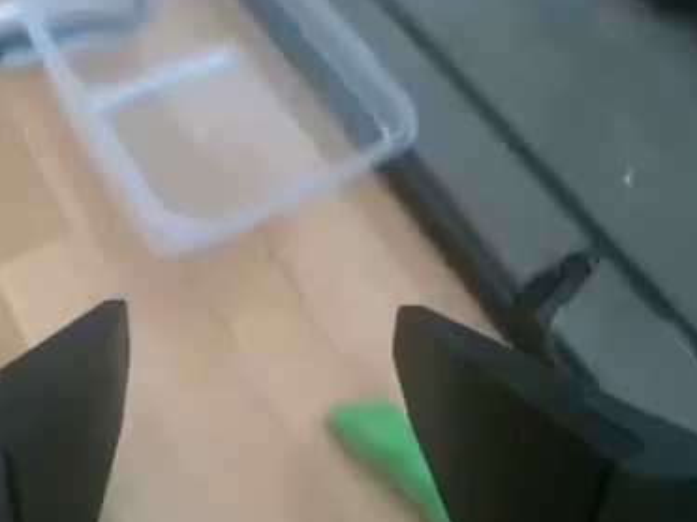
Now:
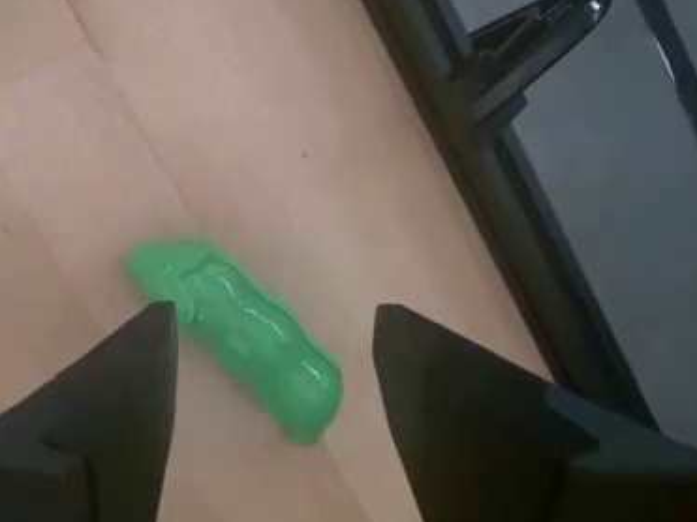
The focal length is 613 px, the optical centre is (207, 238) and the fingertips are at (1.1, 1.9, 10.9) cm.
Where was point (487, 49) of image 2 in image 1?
[532, 289]
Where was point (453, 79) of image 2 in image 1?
[516, 305]
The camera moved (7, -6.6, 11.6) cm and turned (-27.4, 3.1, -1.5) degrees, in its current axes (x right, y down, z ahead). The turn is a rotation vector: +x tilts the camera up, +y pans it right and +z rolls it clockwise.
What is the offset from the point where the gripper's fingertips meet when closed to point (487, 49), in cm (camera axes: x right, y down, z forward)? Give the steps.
Same point in image 1: (532, 289)
Lens distortion: small
Corrected for the turn = (532, 289) rotated by (27.4, -3.1, 1.5) degrees = (515, -6)
Parallax in y = -6 - 49 = -55 px
Pixels from centre = -6 - 238 = -244 px
Depth = (focal length * move down - pixels from centre * move ahead) / parallax = (613 * (-6.6) - (-244) * 11.6) / (-55) = (-4045.8 - (-2830.4)) / (-55) = -1215.4 / (-55) = 22.1 cm
Right of the camera ≈ 10.3 cm
Down from the camera ≈ -6.9 cm
From the fingertips = (right, down, depth) - fingertips = (10.3, -6.9, 22.1) - (1.1, 1.9, 10.9) = (9.2, -8.8, 11.2) cm
Would the fingertips close on that exact spot? no
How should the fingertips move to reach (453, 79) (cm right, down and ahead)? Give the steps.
Same point in image 1: (516, 305)
Lens distortion: small
Corrected for the turn = (516, 305) rotated by (27.4, -3.1, 1.5) degrees = (495, 11)
Parallax in y = 11 - 79 = -68 px
Pixels from centre = 11 - 238 = -227 px
Depth = (focal length * move down - pixels from centre * move ahead) / parallax = (613 * (-6.6) - (-227) * 11.6) / (-68) = (-4045.8 - (-2633.2)) / (-68) = -1412.6 / (-68) = 20.8 cm
Right of the camera = (x - centre x) * depth / focal length = (453 - 207) * 20.8 / 613 = 8.3 cm
Down from the camera = (y - centre y) * depth / focal length = (79 - 238) * 20.8 / 613 = -5.4 cm
From the fingertips = (right, down, depth) - fingertips = (8.3, -5.4, 20.8) - (1.1, 1.9, 10.9) = (7.2, -7.3, 9.9) cm
Would the fingertips close on that exact spot? no
